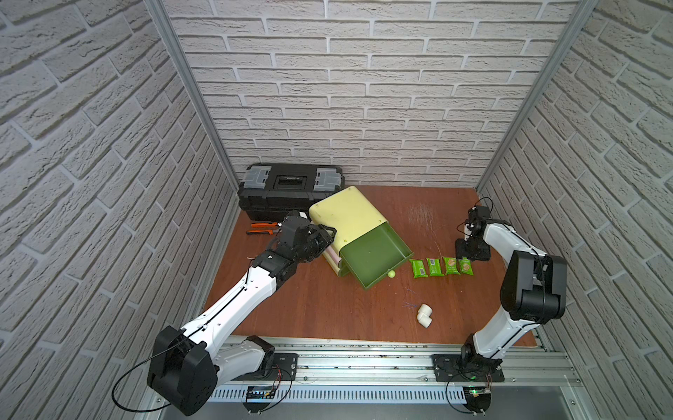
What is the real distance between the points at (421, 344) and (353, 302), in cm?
25.2
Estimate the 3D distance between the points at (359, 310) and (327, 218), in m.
0.34
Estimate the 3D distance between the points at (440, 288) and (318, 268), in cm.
45.5
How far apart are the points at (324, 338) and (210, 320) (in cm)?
46.2
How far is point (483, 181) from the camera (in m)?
1.21
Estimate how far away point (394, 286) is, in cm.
92.3
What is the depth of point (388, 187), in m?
1.25
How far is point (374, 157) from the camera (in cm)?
114.3
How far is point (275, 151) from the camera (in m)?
1.11
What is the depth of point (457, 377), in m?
0.74
